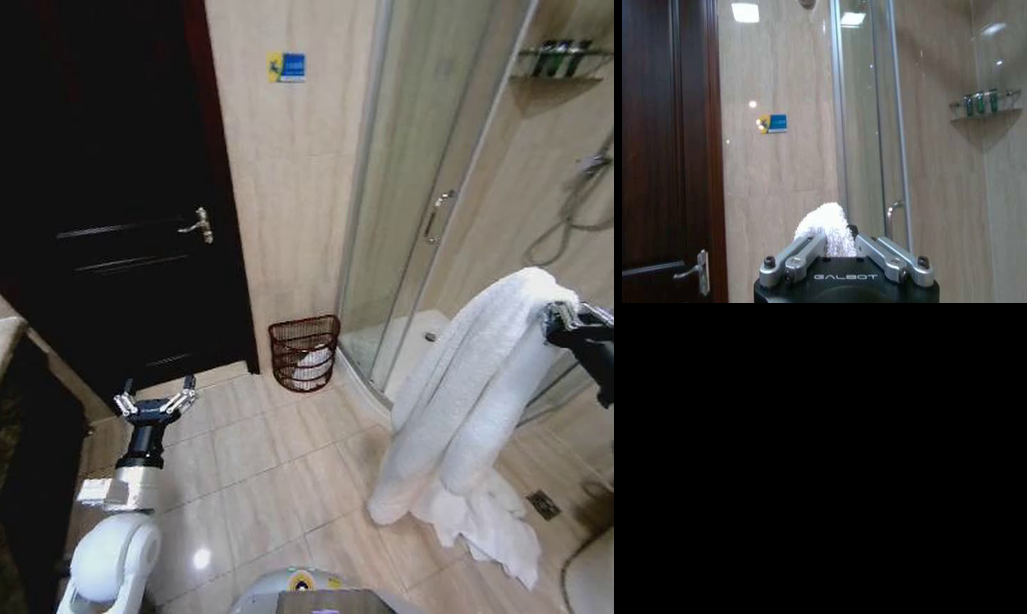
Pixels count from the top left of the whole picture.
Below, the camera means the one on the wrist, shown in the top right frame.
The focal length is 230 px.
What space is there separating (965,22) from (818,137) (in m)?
1.03

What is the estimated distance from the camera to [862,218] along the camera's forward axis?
42.56 inches

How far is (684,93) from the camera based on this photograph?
106.1 cm

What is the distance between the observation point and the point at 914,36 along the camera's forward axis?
1252 mm

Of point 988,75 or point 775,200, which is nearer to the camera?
point 775,200

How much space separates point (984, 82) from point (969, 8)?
1.179ft

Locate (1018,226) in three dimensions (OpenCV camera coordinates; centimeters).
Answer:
(96.2, 27.7, 111.7)

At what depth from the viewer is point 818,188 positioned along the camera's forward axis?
1.07 m

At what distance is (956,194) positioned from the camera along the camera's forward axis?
1242mm

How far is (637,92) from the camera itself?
1022mm

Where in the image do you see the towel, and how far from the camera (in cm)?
(825, 227), 18.2 cm

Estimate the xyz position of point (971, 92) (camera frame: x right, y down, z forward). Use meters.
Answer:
(0.848, -0.255, 1.312)

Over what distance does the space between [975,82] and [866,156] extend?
767 mm

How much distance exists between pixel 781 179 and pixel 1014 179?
3.777 feet

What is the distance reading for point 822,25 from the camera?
113.1cm

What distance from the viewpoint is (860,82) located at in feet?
3.74

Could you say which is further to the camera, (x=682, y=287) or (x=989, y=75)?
(x=989, y=75)
